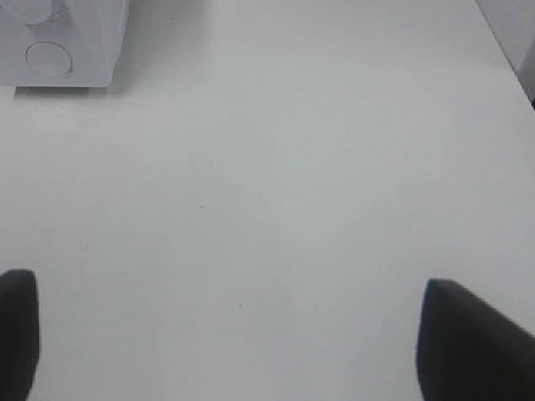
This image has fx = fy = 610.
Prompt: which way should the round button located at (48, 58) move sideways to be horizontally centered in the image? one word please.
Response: right

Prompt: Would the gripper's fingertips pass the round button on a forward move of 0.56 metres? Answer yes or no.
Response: yes

